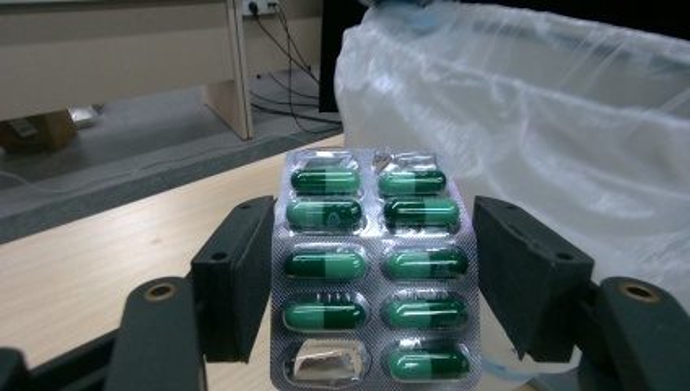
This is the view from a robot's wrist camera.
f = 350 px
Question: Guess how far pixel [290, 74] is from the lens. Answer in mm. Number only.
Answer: 2344

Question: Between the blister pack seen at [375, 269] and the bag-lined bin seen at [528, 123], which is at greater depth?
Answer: bag-lined bin

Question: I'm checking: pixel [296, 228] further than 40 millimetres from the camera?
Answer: Yes.

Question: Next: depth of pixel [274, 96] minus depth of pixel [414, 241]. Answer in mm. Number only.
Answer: 2031

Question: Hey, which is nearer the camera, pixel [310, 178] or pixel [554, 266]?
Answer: pixel [554, 266]

